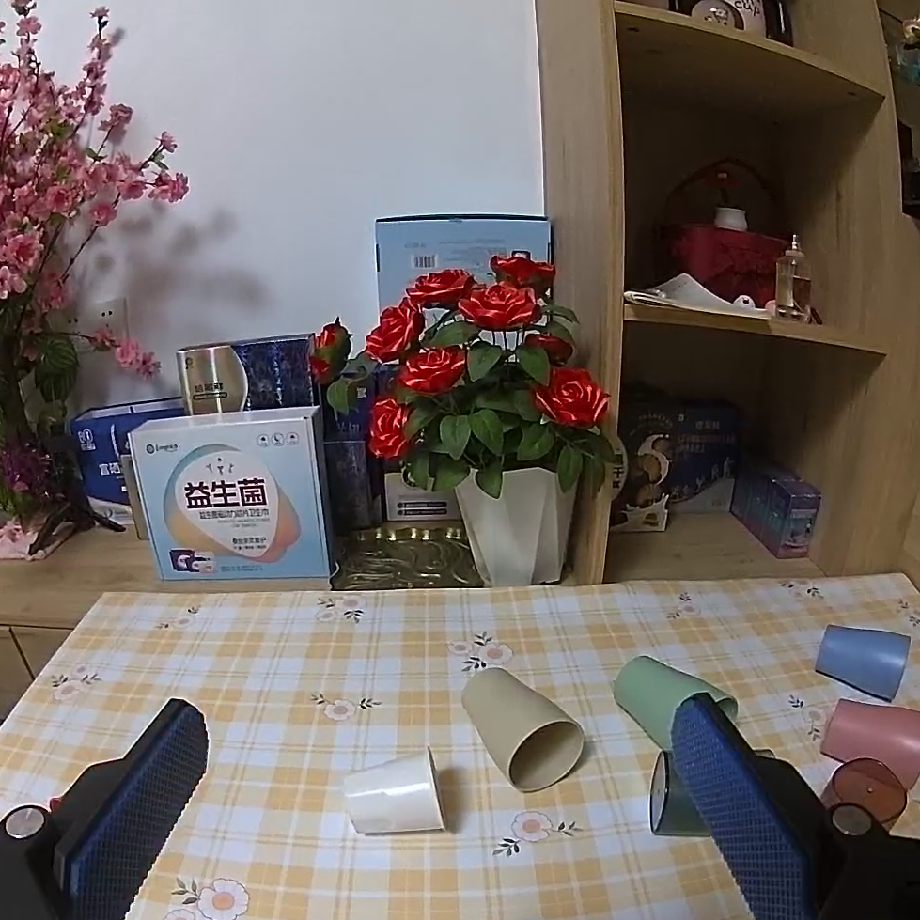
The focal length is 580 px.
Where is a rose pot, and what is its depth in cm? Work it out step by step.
Position in the image: (515, 511)
Edge pixels: (468, 538), (569, 521)
Apparent size = √((569 − 468)² + (538 − 521)²) = 102 px
Physical size ≈ 13.3 cm
Depth = focal length × physical size ÷ apparent size = 580 × 13.3 ÷ 102 = 75.6 cm
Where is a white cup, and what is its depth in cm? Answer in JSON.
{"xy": [396, 793], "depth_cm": 38.2}
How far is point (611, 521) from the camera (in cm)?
92.5
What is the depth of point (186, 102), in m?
0.76
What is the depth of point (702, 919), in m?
0.31
